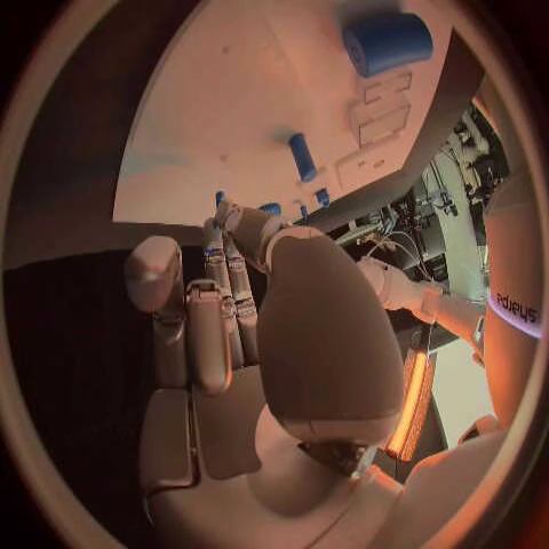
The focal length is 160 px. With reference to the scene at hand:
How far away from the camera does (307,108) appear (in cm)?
10.5

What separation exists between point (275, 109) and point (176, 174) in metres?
0.105

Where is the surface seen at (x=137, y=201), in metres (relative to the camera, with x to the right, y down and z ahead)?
(-0.150, -0.065, 0.127)

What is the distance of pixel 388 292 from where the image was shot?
372mm

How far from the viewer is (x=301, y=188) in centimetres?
24.2

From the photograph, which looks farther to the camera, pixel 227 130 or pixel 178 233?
pixel 178 233

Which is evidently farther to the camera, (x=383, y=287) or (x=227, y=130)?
(x=383, y=287)

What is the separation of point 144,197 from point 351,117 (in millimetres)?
233

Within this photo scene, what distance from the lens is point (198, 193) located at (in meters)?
0.167

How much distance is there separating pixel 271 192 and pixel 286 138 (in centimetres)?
9.6

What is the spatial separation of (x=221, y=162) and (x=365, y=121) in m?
0.153

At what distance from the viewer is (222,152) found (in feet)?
0.411

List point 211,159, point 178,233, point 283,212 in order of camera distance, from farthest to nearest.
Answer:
point 283,212 → point 178,233 → point 211,159

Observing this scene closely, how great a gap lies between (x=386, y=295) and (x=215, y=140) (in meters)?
0.487

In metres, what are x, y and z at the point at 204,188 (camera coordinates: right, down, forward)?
(-0.080, -0.082, 0.162)

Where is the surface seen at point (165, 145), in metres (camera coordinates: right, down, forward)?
(-0.086, -0.084, 0.091)

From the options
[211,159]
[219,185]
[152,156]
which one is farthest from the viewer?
[219,185]

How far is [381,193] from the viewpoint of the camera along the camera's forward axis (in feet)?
1.320

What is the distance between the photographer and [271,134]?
12.5cm

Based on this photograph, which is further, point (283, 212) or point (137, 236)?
point (283, 212)

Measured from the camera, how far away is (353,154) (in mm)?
182

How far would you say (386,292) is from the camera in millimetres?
372

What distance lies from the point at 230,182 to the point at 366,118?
6.43 inches
